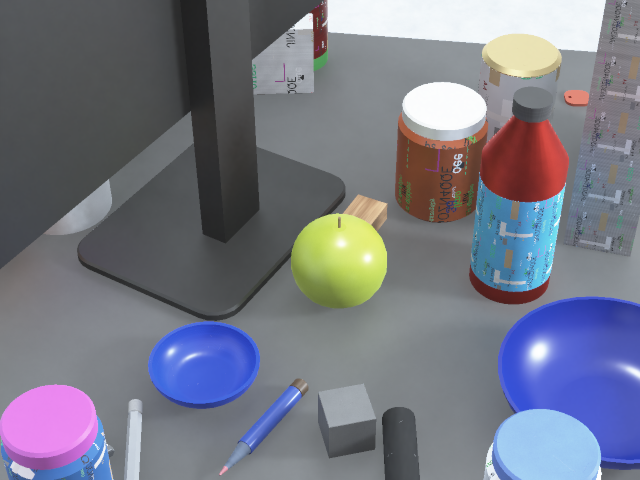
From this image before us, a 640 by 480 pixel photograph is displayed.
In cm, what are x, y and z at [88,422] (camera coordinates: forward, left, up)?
(68.4, 13.8, -10.9)

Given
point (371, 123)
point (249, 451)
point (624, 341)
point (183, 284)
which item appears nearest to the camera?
point (249, 451)

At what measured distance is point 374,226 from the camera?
1038 mm

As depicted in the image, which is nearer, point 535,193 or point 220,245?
point 535,193

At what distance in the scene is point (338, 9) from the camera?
3039mm

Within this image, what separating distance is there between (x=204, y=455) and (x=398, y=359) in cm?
17.8

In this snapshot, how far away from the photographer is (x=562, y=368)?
35.89 inches

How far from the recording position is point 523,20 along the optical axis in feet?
9.808

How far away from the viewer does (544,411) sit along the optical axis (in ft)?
2.422

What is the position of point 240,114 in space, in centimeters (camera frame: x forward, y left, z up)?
(96.8, 6.7, 10.6)

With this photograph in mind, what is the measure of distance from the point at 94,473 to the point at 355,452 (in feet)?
0.749

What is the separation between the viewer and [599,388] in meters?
0.898

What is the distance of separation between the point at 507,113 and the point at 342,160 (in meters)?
0.167

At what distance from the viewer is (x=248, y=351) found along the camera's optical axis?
36.04 inches

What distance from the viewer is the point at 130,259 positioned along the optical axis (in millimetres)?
1007

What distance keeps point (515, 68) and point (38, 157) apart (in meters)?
0.463

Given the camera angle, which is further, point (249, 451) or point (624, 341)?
point (624, 341)
